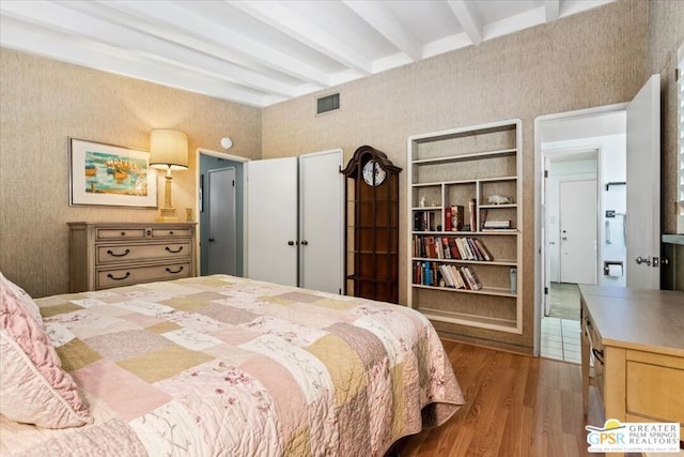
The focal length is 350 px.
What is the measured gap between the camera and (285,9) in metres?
2.80

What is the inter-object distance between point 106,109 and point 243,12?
5.74 ft

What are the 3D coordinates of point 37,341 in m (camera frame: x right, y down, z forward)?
(-0.66, 0.24, 0.75)

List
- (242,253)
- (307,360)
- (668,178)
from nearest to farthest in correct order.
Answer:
(307,360) < (668,178) < (242,253)

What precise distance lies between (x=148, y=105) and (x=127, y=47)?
70 centimetres

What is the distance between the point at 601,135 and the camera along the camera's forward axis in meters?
5.21

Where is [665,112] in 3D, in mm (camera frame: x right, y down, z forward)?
(1947, -695, 2084)

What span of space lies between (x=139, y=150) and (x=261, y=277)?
200cm

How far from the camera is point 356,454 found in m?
1.16

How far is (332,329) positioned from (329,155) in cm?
290

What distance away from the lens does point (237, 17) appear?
293cm

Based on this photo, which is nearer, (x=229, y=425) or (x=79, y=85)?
(x=229, y=425)

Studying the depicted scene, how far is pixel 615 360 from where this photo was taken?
41.5 inches

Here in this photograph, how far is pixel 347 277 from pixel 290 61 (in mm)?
2386

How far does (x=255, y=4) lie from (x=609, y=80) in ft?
8.92

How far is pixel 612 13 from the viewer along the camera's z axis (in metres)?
2.58

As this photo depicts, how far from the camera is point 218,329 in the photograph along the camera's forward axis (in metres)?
1.36

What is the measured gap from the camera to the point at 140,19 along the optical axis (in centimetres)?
285

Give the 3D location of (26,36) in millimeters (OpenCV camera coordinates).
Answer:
(-2670, -1618, 2926)

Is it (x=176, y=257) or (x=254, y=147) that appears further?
(x=254, y=147)

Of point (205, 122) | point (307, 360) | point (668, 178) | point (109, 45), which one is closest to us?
point (307, 360)

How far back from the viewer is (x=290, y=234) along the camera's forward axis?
4.23m
